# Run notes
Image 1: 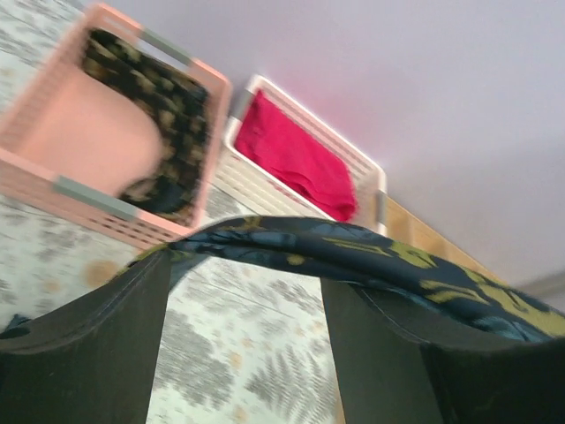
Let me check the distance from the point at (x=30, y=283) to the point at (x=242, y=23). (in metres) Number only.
0.468
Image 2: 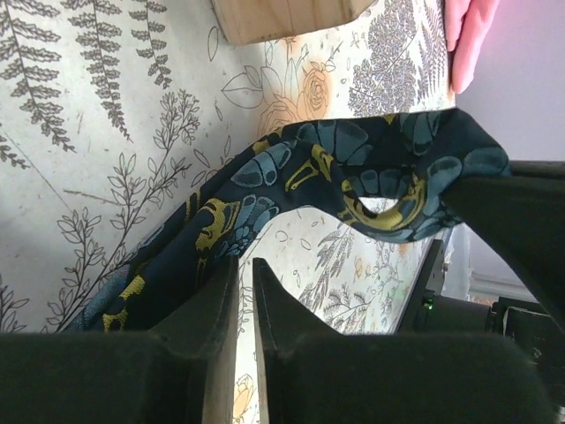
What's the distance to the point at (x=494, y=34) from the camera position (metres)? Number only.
0.494
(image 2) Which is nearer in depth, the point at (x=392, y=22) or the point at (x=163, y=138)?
point at (x=163, y=138)
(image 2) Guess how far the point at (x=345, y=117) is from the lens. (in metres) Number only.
0.231
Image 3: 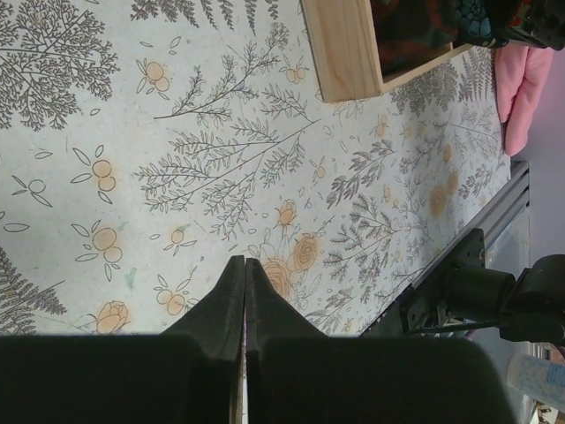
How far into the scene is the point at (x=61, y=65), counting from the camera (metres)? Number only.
0.170
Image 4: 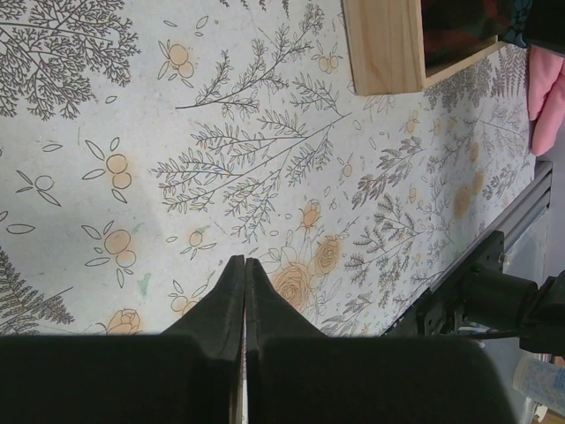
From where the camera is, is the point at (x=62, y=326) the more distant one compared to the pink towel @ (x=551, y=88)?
no
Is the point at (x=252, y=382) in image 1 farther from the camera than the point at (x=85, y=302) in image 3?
yes
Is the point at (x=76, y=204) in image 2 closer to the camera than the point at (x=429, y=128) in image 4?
yes
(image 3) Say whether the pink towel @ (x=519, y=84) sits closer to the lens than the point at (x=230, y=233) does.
no
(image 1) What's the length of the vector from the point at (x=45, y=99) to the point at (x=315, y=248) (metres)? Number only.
0.441
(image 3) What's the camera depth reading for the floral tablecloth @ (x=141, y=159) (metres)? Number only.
0.202
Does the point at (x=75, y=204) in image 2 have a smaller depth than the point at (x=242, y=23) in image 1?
yes
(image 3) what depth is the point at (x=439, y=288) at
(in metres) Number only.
0.450
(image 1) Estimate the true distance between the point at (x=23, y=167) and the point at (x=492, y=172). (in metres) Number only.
0.711
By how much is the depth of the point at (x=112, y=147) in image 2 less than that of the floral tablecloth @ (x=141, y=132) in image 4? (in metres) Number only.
0.069
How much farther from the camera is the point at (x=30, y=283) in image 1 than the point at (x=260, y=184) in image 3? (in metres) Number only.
0.085
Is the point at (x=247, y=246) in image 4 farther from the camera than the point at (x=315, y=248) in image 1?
yes
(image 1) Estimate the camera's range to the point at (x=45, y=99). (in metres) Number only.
0.419
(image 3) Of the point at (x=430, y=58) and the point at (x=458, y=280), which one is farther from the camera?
point at (x=458, y=280)
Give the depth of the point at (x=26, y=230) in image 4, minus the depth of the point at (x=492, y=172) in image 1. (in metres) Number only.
-0.553
